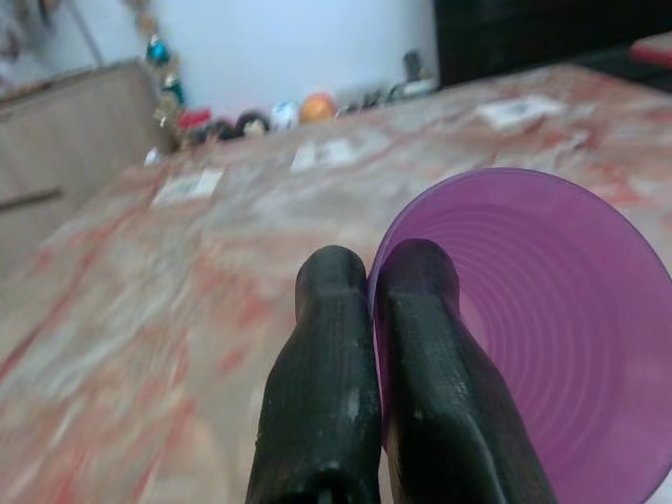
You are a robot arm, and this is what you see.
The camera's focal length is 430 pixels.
**Question:** Who is nearer to the camera, the spot at (533, 127) or the spot at (602, 431)? Answer in a sentence.
**Answer:** It's the spot at (602, 431).

**Question:** Tell me the distance from the viewpoint to the spot at (651, 314). Tell me briefly.
**Answer:** Depth: 108 mm.

**Question:** Depth of the spot at (203, 300) from the viewer? Answer in a sentence.
**Answer:** It's roughly 389 mm from the lens.

**Question:** Please determine whether the spot at (227, 444) is closer to the camera than the spot at (603, 438).
**Answer:** no

**Question:** Along the viewing direction, how far away is the spot at (248, 390)? Tell me briefly.
**Answer:** Depth: 288 mm.

**Question:** Compute the norm of the vector from the spot at (203, 300) to the spot at (603, 438). Tell me briefly.
**Answer:** Looks like 341 mm.

**Question:** What is the Euclidean distance between the spot at (602, 431) and the spot at (651, 314)? Tell me briefly.
**Answer:** About 32 mm, straight-line.

